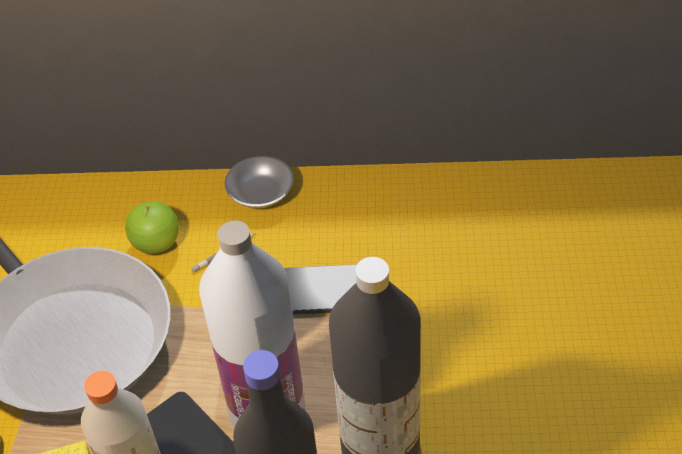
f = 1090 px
What's the depth of the bottle @ (376, 364) in this frame? In meters, please. Return JSON.

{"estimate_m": 1.02}

Quick one: depth of the pan @ (76, 325)? In meters, please. Return JSON.

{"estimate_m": 1.34}

Based on this photo, what's the distance between the pan @ (76, 325) and the bottle @ (376, 364)? In meters, please. Return JSON.

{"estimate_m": 0.48}

Estimate the distance from the camera to point (352, 269). In meters, please. Return JSON.

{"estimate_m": 1.37}

between point (663, 34) and point (232, 418) which is further from camera
Return JSON.

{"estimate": "point (663, 34)"}

Quick one: depth of point (73, 337)? In meters, please. Return JSON.

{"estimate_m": 1.33}

